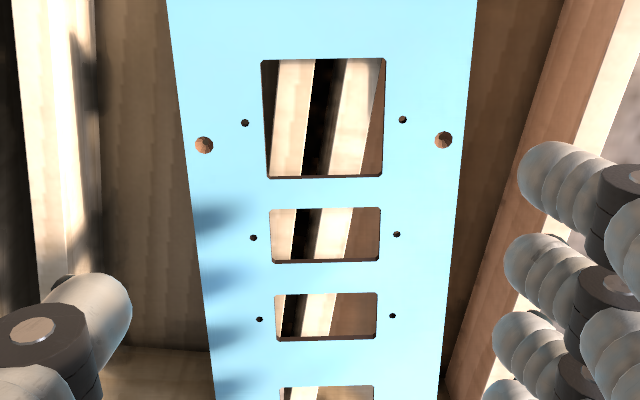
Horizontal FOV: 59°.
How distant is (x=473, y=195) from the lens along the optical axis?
219 millimetres

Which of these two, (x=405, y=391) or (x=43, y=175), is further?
(x=405, y=391)

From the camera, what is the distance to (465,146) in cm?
21.0

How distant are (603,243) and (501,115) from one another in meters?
0.11

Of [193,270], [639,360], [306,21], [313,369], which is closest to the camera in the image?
[639,360]

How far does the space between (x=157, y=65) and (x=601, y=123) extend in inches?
5.65

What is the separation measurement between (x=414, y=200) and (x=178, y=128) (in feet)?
0.29

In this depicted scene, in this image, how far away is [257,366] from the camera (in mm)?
203

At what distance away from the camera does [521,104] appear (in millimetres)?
203

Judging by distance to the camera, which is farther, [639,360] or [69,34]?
[69,34]

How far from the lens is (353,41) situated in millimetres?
154

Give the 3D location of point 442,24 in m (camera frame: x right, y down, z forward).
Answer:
(0.033, -0.047, 0.153)

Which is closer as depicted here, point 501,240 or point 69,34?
point 69,34

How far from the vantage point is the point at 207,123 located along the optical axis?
0.16 metres

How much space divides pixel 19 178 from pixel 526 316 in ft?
0.56

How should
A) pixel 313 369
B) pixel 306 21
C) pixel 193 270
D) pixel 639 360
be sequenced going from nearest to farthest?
pixel 639 360
pixel 306 21
pixel 313 369
pixel 193 270

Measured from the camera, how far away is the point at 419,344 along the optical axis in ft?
0.66

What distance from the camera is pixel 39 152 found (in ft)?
0.55

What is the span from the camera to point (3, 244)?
0.630ft

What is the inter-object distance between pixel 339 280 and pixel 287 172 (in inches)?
1.63

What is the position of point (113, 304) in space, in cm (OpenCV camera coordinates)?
(-4.8, 2.4, 13.2)

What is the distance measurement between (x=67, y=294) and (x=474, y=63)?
0.15 m

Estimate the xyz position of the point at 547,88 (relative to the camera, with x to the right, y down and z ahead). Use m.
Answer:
(0.077, -0.038, 0.192)
